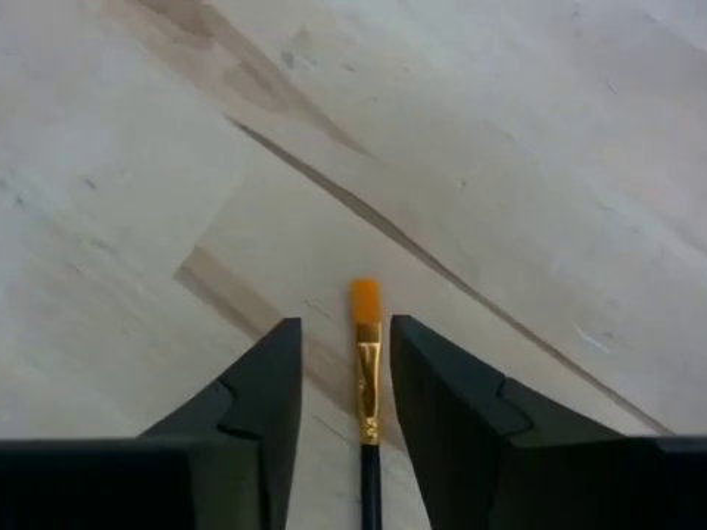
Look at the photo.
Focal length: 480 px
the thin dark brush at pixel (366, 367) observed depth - 13 cm
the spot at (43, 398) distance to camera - 13 cm
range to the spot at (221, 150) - 13 cm
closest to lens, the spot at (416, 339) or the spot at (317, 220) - The spot at (416, 339)
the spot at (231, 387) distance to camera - 7 cm
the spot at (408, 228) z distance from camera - 13 cm
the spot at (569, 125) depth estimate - 13 cm
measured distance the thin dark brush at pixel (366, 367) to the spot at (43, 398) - 9 cm
